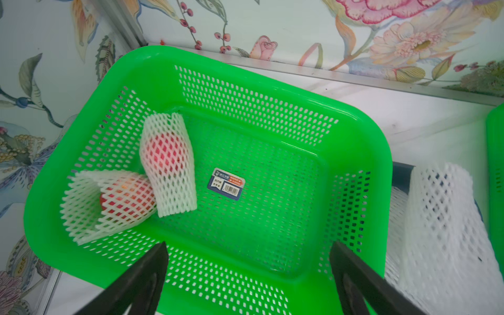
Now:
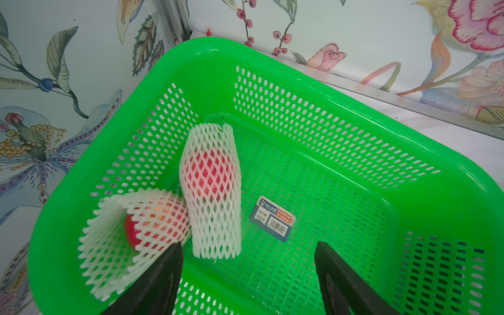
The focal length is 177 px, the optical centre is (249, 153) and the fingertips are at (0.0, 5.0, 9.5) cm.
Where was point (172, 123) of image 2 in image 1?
[131, 119]
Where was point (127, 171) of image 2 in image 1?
[96, 159]
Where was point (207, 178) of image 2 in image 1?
[159, 154]
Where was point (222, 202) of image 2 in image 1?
[175, 171]
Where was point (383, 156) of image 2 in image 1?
[304, 119]
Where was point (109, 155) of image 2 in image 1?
[78, 146]
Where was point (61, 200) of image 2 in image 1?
[44, 183]
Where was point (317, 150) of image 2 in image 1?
[261, 125]
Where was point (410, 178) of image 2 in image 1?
[325, 131]
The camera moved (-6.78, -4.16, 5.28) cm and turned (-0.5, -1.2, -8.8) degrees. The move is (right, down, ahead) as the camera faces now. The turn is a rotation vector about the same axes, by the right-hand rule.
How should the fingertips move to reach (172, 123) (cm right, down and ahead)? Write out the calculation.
Match in image 1: (131, 119)
Lens distortion: small
Without the rotation = (131, 119) rotated by (0.5, 1.2, 8.8) degrees = (143, 101)
Shift in x = 143 - 172 = -29 px
Pixels from centre = 143 - 249 = -106 px
Depth = (focal length × move right - pixels from centre × move ahead) / shift = (177 × (-6.78) - (-106) × 5.28) / (-29) = (-1200.06 - (-559.68)) / (-29) = -640.38 / (-29) = 22.1 cm
Right of the camera ≈ -9.6 cm
Down from the camera ≈ -3.5 cm
From the fingertips = (right, down, depth) - fingertips = (-9.6, -3.5, 22.1) - (0.0, 5.0, 9.5) = (-9.6, -8.5, 12.6) cm
If I closed now, would that point be between the fingertips? no
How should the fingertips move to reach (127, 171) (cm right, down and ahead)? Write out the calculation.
Match in image 1: (96, 159)
Lens distortion: small
Without the rotation = (96, 159) rotated by (0.5, 1.2, 8.8) degrees = (103, 135)
Shift in y = 135 - 171 = -36 px
Pixels from centre = 135 - 153 = -18 px
Depth = (focal length × move down - pixels from centre × move ahead) / shift = (177 × (-4.16) - (-18) × 5.28) / (-36) = (-736.32 - (-95.04)) / (-36) = -641.28 / (-36) = 17.8 cm
Right of the camera = (x - centre x) × depth / focal length = (127 - 249) × 17.8 / 177 = -12.3 cm
Down from the camera = (y - centre y) × depth / focal length = (171 - 153) × 17.8 / 177 = 1.8 cm
From the fingertips = (right, down, depth) - fingertips = (-12.3, 1.8, 17.8) - (0.0, 5.0, 9.5) = (-12.3, -3.2, 8.3) cm
If I closed now, would that point be between the fingertips? no
